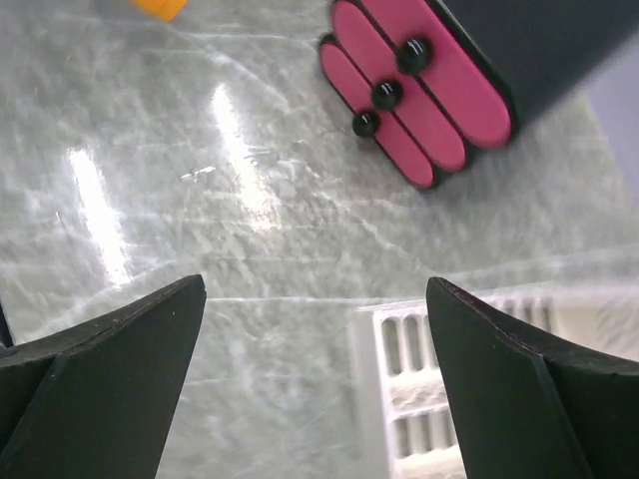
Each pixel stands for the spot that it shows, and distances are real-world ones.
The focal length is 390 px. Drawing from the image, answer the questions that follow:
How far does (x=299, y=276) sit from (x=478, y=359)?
1.012 ft

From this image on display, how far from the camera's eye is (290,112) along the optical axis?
0.42 metres

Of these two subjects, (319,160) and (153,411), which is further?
(319,160)

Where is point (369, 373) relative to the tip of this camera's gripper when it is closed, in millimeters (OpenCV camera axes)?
(43, 100, 190)

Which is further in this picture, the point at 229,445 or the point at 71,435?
the point at 229,445

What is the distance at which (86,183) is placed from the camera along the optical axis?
371 mm

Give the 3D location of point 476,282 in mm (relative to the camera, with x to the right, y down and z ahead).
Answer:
(168, 51, 440)

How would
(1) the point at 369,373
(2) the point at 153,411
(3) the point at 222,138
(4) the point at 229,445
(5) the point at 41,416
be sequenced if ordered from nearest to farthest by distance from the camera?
(5) the point at 41,416
(2) the point at 153,411
(1) the point at 369,373
(4) the point at 229,445
(3) the point at 222,138

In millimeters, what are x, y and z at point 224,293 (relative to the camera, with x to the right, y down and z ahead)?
(-100, 55, 381)

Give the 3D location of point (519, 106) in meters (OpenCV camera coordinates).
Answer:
(0.134, -0.091, 0.271)

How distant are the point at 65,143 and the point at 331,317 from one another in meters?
0.31

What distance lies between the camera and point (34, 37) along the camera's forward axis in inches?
15.03

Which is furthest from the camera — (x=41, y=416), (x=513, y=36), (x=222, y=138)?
(x=222, y=138)

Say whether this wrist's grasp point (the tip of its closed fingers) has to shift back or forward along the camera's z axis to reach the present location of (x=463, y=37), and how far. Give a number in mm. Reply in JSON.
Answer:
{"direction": "forward", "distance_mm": 120}

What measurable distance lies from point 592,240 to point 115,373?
545 millimetres

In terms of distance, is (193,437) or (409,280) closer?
(193,437)

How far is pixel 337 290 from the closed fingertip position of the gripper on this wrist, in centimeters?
25.9

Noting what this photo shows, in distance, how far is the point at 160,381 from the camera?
0.11 meters

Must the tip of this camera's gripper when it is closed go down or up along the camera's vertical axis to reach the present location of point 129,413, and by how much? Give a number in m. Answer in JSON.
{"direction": "down", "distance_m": 0.025}

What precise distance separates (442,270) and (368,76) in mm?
218

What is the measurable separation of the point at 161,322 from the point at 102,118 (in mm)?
351

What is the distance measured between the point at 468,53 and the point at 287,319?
278mm

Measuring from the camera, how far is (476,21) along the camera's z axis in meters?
0.27

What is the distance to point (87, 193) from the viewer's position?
0.37m

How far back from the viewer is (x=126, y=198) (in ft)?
1.23

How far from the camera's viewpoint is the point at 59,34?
1.270 feet

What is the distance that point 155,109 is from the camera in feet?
1.30
